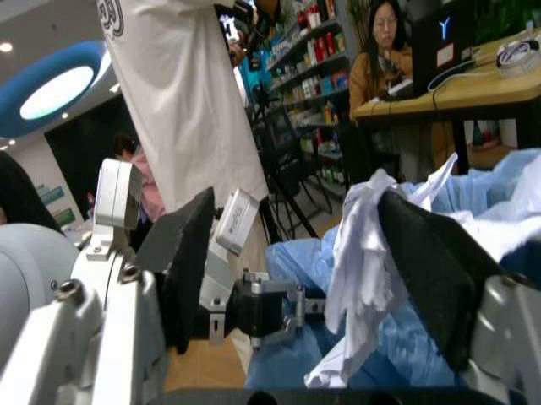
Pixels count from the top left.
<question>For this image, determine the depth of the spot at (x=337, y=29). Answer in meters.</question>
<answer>2.458 m</answer>
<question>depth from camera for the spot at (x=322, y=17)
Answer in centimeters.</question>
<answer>248.9 cm</answer>
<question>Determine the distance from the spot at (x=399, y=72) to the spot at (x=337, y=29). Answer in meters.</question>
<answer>0.923 m</answer>
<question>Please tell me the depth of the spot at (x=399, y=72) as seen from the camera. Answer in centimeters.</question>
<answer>175.0 cm</answer>
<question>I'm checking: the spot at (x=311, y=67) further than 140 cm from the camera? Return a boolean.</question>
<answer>true</answer>
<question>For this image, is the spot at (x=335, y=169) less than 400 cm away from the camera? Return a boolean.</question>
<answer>true</answer>
